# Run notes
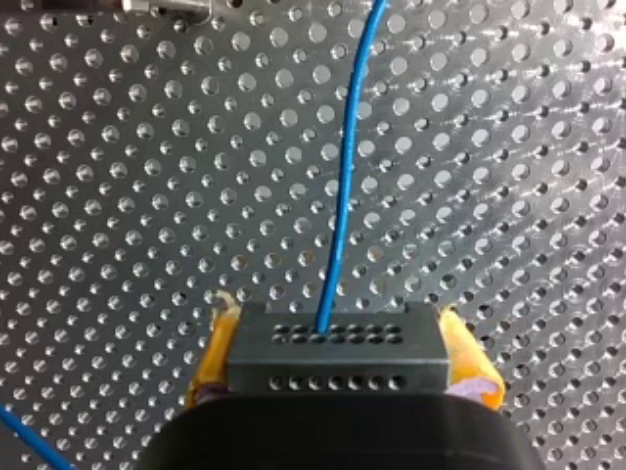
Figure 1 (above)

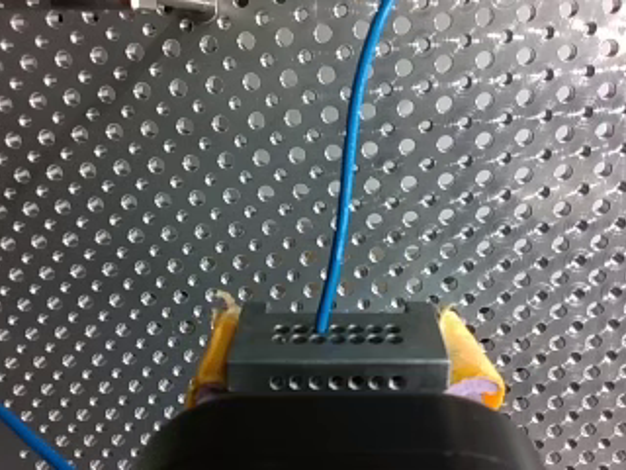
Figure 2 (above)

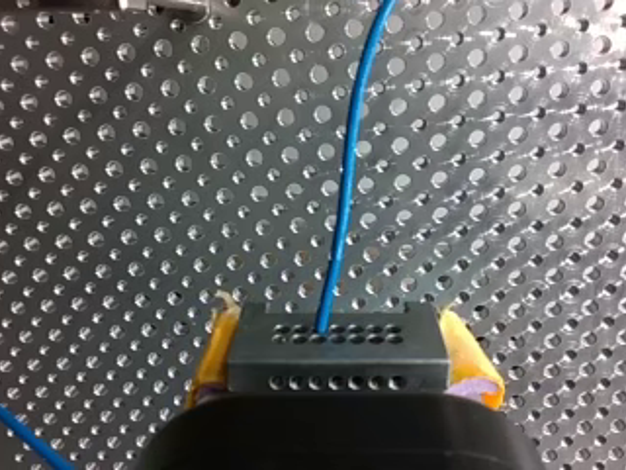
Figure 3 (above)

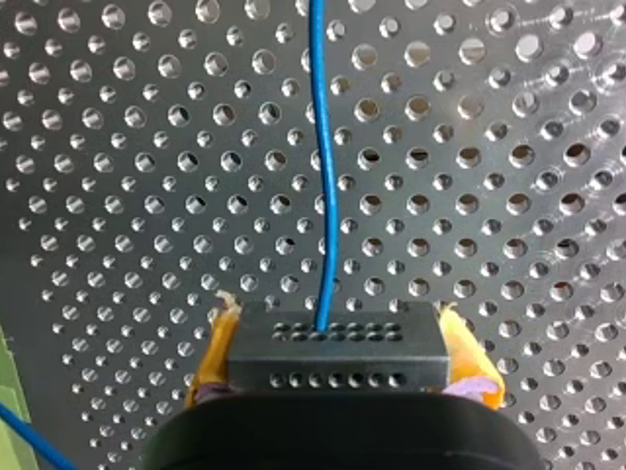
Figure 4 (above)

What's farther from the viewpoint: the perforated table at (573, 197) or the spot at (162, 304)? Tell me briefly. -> The spot at (162, 304) is further away.
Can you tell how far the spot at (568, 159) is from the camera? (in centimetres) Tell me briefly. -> The depth is 22.9 cm.
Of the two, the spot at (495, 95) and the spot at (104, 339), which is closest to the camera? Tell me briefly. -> Going with the spot at (495, 95).
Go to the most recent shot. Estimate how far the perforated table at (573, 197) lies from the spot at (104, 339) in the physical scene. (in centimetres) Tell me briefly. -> The distance is about 24.0 cm.
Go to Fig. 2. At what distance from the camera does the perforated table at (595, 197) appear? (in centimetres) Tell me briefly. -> Roughly 31.2 cm.
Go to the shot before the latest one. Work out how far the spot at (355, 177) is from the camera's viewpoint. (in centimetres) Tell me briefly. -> Looks like 32.1 cm.
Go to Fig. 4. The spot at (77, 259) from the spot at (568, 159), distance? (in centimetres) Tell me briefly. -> It comes to 23.3 cm.
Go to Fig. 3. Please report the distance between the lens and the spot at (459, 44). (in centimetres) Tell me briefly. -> Around 29.6 cm.
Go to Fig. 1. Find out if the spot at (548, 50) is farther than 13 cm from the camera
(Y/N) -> Y
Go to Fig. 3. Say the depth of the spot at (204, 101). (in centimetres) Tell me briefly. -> About 31.8 cm.
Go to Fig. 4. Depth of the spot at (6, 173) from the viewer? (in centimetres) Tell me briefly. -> About 28.2 cm from the camera.
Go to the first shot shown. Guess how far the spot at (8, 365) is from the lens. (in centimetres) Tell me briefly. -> 38.4 cm or so.
